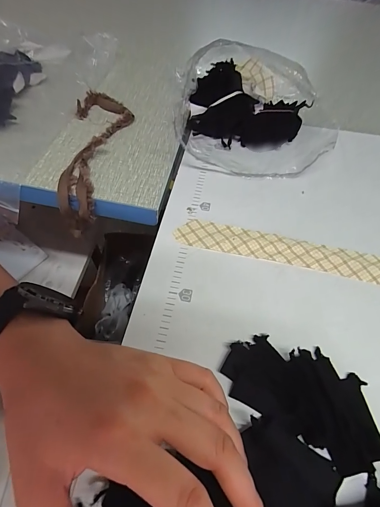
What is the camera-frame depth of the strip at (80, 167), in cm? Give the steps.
Opposite edges: (123, 104), (70, 232)
True size across the view ≈ 15.8 cm
Size in pixels = √((123 − 70)² + (232 − 104)²) = 139 px
Focal length ≈ 300 px
Depth = focal length × true size ÷ size in pixels = 300 × 15.8 ÷ 139 = 34.1 cm
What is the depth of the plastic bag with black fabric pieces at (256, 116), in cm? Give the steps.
Opposite edges: (173, 127), (337, 127)
True size across the view ≈ 19.3 cm
Size in pixels = 337 − 173 = 164 px
Depth = focal length × true size ÷ size in pixels = 300 × 19.3 ÷ 164 = 35.3 cm
